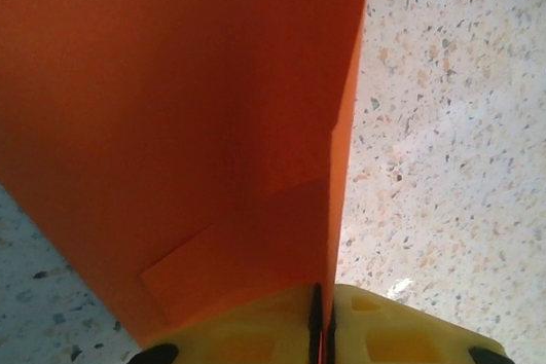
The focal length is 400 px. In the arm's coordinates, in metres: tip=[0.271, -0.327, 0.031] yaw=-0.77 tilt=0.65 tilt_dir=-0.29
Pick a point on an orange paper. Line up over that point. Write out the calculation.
Orange paper: at (175, 48)
Where the gripper would land: (286, 274)
Offset right in the image ≈ -0.025 m
Offset up in the image ≈ 0.058 m
Image right, in the arm's axes = (cos(yaw), sin(yaw)) = (cos(-0.77), sin(-0.77)) = (0.718, -0.696)
Image up, in the arm's axes = (-sin(yaw), cos(yaw)) = (0.696, 0.718)
Move = offset right × image right + offset up × image up = -0.025 × (0.718, -0.696) + 0.058 × (0.696, 0.718) = (0.022, 0.059) m
Target = tip + move = (0.271, -0.327) + (0.022, 0.059) = (0.293, -0.268) m
Distance to move = √(0.022² + 0.059²) = 0.063 m
Lined up before the move (within 0.02 m)? 0.063 ≥ 0.02, so no
